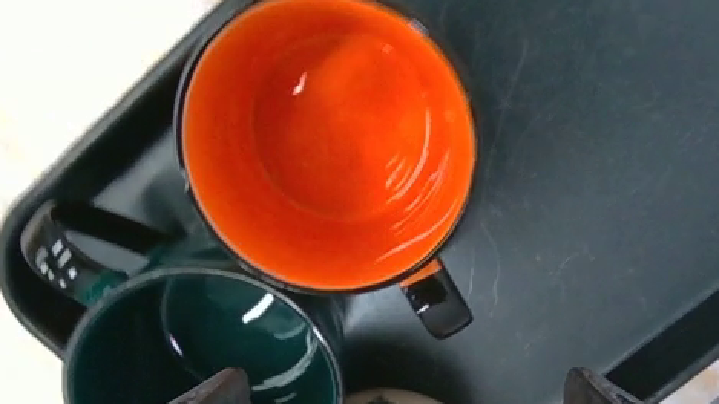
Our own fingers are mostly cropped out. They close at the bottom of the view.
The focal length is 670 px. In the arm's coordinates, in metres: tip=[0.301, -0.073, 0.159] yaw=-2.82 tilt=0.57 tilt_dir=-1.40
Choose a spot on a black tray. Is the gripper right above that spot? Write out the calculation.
Black tray: pixel (709, 91)
Where the gripper would land: (378, 244)
Error right in the image ≈ 0.141 m
Error up in the image ≈ 0.066 m
Image right, in the arm's axes = (cos(yaw), sin(yaw)) = (cos(-2.82), sin(-2.82)) = (-0.949, -0.316)
Image up, in the arm's axes = (-sin(yaw), cos(yaw)) = (0.316, -0.949)
Move = error right × image right + error up × image up = 0.141 × (-0.949, -0.316) + 0.066 × (0.316, -0.949) = (-0.113, -0.107) m
New position = tip + move = (0.301, -0.073) + (-0.113, -0.107) = (0.188, -0.180) m
Distance to move = √((-0.113)² + (-0.107)²) = 0.156 m
Lined up (within 0.02 m)? 0.156 ≥ 0.02, so no
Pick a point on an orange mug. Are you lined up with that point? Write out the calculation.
Orange mug: pixel (325, 132)
Where the gripper would land: (378, 244)
Error right in the image ≈ -0.021 m
Error up in the image ≈ 0.048 m
Image right, in the arm's axes = (cos(yaw), sin(yaw)) = (cos(-2.82), sin(-2.82)) = (-0.949, -0.316)
Image up, in the arm's axes = (-sin(yaw), cos(yaw)) = (0.316, -0.949)
Move = error right × image right + error up × image up = -0.021 × (-0.949, -0.316) + 0.048 × (0.316, -0.949) = (0.035, -0.039) m
New position = tip + move = (0.301, -0.073) + (0.035, -0.039) = (0.336, -0.112) m
Distance to move = √(0.035² + (-0.039)²) = 0.052 m
Lined up (within 0.02 m)? 0.052 ≥ 0.02, so no
